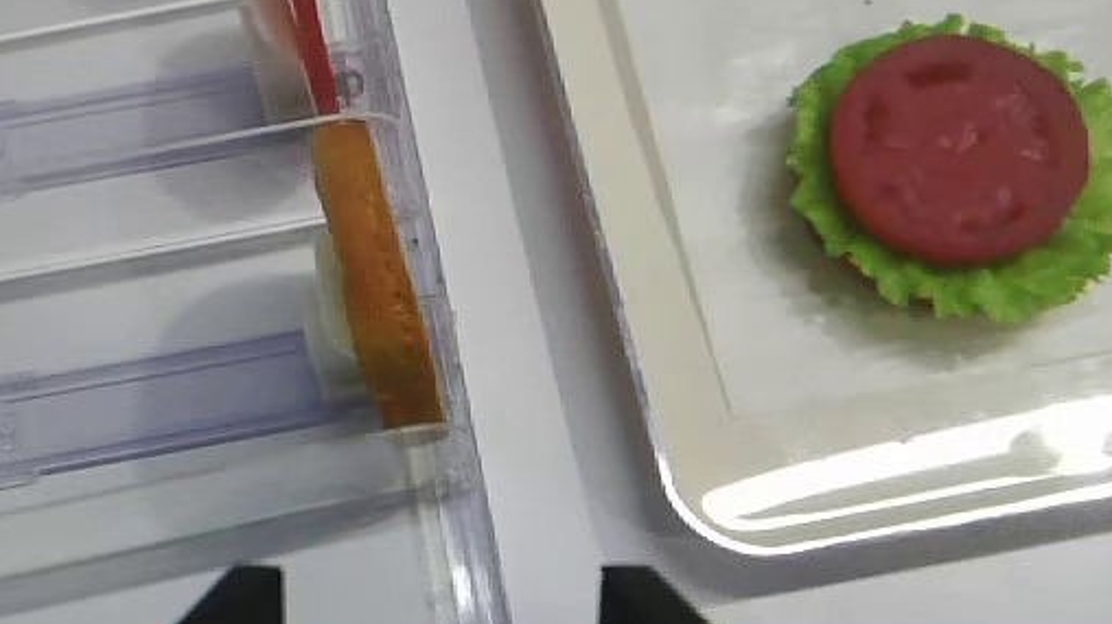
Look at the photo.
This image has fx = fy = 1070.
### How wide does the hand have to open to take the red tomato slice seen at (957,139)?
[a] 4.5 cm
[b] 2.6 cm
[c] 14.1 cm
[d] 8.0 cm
d

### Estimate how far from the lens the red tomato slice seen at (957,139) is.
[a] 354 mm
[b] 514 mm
a

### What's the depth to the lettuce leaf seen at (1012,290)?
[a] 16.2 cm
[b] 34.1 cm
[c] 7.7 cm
b

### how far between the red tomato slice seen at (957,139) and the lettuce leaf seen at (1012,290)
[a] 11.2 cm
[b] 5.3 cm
b

